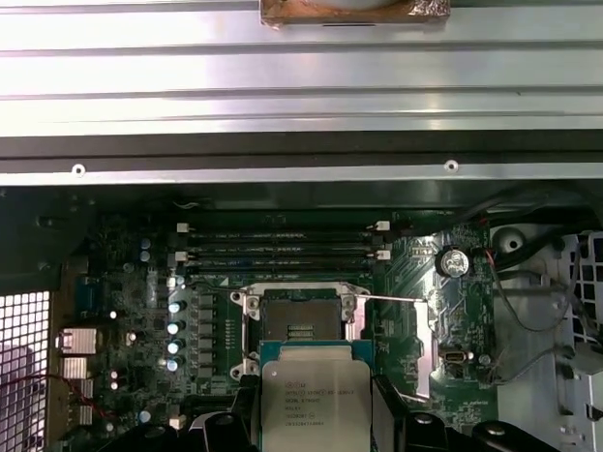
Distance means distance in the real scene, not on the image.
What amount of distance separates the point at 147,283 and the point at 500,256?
273 mm

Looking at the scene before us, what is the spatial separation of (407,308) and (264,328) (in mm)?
107

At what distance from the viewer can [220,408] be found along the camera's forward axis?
0.27 m

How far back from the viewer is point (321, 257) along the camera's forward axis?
28.4 cm

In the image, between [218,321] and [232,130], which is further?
[232,130]

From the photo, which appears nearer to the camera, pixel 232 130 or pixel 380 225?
pixel 380 225

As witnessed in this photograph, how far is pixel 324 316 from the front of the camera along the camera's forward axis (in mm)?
279

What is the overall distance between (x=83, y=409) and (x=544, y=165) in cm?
31.0

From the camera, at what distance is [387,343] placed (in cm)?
28.0

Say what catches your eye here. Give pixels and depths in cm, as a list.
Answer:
- cpu (314,404): 14.4 cm
- coin battery (454,260): 28.0 cm

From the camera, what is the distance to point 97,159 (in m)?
0.14

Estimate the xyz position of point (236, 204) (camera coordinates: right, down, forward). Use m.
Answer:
(-0.049, -0.016, 0.288)

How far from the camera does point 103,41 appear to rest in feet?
1.07

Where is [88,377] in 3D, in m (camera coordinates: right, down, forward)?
(-0.145, 0.104, 0.257)

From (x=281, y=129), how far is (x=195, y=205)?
9.8 cm

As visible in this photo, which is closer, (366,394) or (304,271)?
(366,394)

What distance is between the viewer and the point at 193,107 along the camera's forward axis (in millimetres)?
321

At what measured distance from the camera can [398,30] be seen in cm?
32.4
